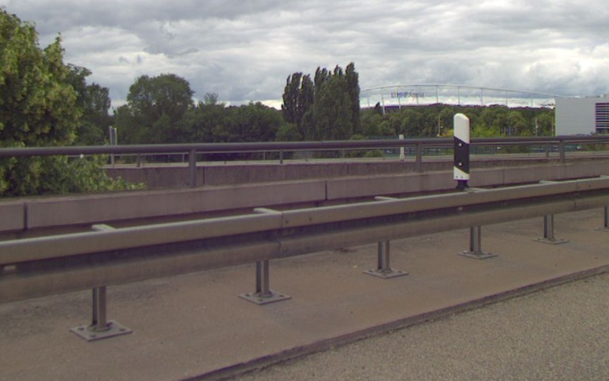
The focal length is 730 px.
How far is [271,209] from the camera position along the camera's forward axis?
673 centimetres

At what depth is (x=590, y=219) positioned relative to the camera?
9.48 meters

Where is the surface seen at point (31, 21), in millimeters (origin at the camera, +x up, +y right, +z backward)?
(1967, -3332, -8481)

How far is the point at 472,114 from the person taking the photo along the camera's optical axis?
6403mm

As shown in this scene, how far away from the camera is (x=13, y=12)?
28.5 ft

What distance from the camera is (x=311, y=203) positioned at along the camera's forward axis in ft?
23.2

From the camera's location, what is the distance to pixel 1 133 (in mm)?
8160

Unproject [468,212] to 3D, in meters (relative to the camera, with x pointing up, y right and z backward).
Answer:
(-0.15, 1.36, -6.44)

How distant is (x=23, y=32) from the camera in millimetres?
8306

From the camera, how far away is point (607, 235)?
8386 millimetres

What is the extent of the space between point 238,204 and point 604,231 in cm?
457

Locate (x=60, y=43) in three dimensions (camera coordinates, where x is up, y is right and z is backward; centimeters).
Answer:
(169, -292, -839)

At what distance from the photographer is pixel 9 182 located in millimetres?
8285
